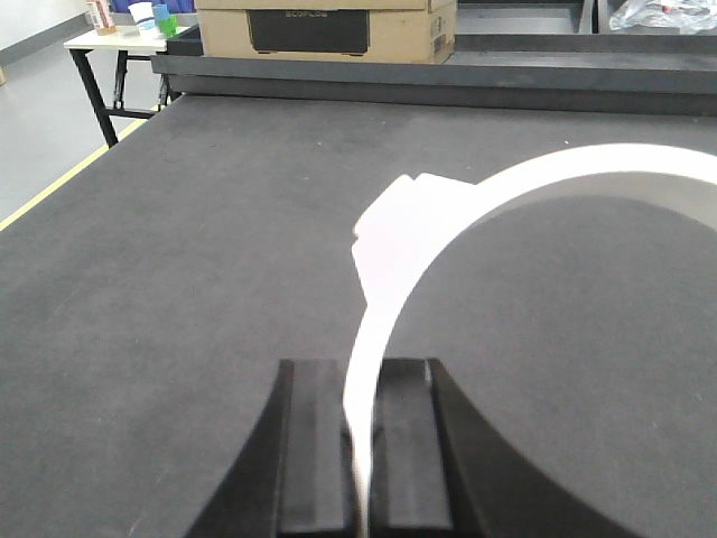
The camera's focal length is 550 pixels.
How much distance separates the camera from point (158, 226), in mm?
818
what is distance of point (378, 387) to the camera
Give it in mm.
101
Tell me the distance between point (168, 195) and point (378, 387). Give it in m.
0.859
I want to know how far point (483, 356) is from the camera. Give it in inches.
21.9
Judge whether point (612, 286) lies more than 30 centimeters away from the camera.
Yes.
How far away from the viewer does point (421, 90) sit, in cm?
107.5
